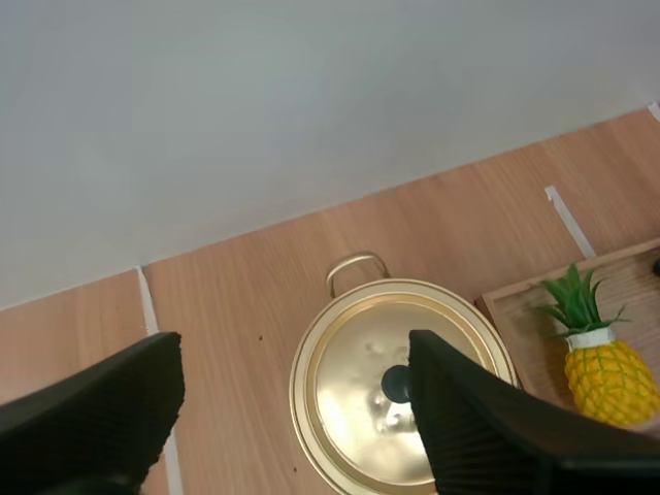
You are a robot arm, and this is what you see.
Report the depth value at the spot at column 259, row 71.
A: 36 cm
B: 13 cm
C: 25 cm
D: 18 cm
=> C: 25 cm
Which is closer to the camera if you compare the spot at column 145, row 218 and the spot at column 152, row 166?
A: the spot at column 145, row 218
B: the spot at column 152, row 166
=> B: the spot at column 152, row 166
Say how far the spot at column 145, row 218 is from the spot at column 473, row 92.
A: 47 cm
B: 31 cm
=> B: 31 cm
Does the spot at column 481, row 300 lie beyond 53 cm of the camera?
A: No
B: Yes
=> A: No
